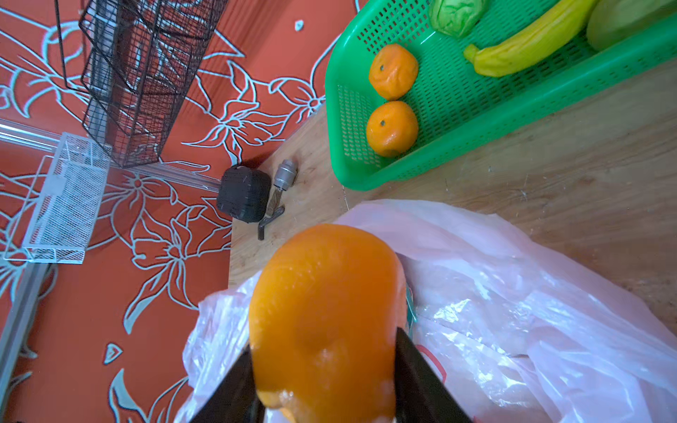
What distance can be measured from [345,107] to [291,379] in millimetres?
374

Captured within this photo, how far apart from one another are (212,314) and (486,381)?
27.1cm

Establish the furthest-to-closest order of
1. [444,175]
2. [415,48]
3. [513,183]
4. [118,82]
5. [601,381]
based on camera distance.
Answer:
1. [118,82]
2. [415,48]
3. [444,175]
4. [513,183]
5. [601,381]

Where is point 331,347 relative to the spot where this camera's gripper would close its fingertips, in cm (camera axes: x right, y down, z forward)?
(0.1, -1.2, -2.5)

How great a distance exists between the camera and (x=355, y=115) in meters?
0.393

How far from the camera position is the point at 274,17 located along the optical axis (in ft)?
1.397

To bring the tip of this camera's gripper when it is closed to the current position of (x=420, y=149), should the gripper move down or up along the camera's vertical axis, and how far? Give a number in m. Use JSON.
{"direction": "up", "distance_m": 0.104}

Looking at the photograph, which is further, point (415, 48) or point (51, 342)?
point (51, 342)

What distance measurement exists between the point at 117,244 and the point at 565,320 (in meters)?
0.894

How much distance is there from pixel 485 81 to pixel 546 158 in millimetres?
117

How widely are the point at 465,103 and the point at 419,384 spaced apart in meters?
0.334

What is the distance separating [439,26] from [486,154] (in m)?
0.170

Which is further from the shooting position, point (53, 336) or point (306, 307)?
point (53, 336)

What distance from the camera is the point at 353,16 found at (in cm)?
43.4

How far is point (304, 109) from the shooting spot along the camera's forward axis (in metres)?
0.617

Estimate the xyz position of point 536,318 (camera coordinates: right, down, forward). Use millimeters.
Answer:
(146, 76, 168)

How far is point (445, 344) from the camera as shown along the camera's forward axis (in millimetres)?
275

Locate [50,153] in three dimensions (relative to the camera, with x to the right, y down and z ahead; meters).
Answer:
(-0.718, -0.123, 0.607)

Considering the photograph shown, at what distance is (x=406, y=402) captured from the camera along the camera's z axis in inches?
2.99

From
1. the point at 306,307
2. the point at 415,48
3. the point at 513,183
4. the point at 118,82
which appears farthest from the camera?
the point at 118,82

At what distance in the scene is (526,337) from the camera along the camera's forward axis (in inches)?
8.86

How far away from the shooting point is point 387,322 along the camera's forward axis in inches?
3.04

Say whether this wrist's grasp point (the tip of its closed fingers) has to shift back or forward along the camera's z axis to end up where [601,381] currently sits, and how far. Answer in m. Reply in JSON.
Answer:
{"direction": "forward", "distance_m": 0.050}

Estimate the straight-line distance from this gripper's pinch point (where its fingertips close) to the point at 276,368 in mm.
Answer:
30

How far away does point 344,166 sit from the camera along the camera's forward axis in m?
0.332

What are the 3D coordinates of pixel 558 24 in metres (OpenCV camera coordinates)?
(0.220, -0.162, 0.228)

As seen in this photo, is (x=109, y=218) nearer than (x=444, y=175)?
No
